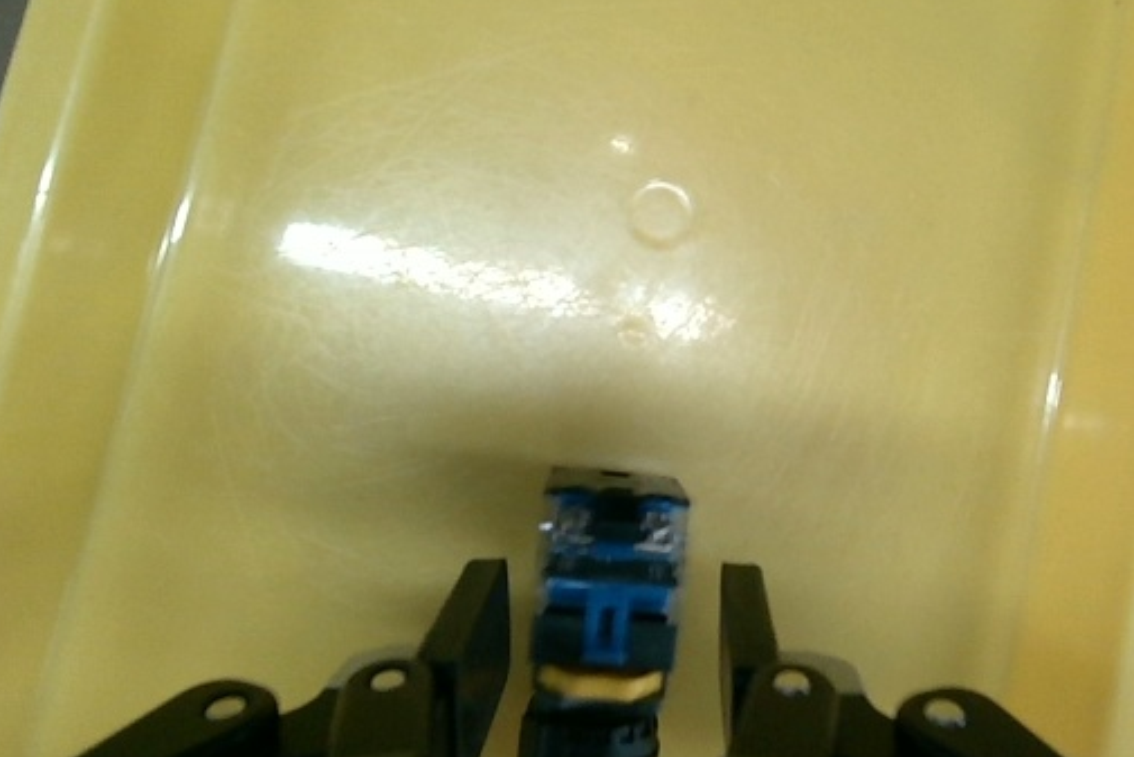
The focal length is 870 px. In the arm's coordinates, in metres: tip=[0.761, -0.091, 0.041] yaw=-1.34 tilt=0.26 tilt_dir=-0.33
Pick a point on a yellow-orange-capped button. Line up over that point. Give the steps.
Yellow-orange-capped button: at (611, 549)
Spot straight below the gripper: (615, 609)
Error right in the image ≈ -0.001 m
Error up in the image ≈ 0.013 m
Image right, in the arm's axes = (cos(yaw), sin(yaw)) = (cos(-1.34), sin(-1.34)) = (0.229, -0.973)
Image up, in the arm's axes = (-sin(yaw), cos(yaw)) = (0.973, 0.229)
Move = error right × image right + error up × image up = -0.001 × (0.229, -0.973) + 0.013 × (0.973, 0.229) = (0.012, 0.004) m
Target = tip + move = (0.761, -0.091) + (0.012, 0.004) = (0.773, -0.087) m
Length of the move = √(0.012² + 0.004²) = 0.013 m
Lined up before moving (within 0.02 m)? 0.013 < 0.02, so yes
